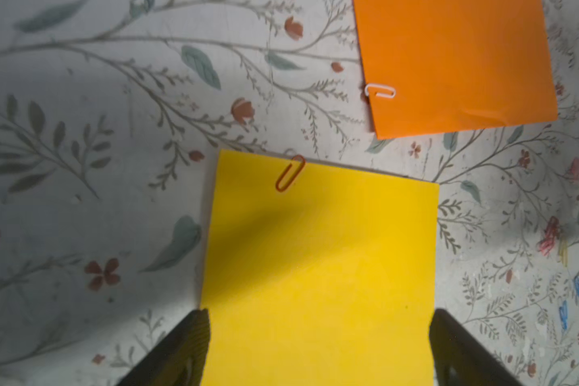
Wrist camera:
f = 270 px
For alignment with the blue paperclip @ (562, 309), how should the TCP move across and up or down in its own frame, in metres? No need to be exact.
Right by 0.23 metres / down by 0.13 metres.

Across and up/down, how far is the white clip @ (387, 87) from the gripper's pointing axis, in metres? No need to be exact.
Right by 0.04 metres / up by 0.05 metres.

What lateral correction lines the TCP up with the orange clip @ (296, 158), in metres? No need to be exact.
Left by 0.01 metres.

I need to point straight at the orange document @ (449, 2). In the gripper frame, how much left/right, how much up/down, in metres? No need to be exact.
Right by 0.10 metres / up by 0.10 metres.

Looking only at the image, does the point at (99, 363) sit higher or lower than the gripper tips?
Lower.

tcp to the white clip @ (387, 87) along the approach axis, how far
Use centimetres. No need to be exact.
11 centimetres.

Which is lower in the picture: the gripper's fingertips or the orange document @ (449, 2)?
The gripper's fingertips.

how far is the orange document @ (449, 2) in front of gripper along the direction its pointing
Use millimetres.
173 millimetres.

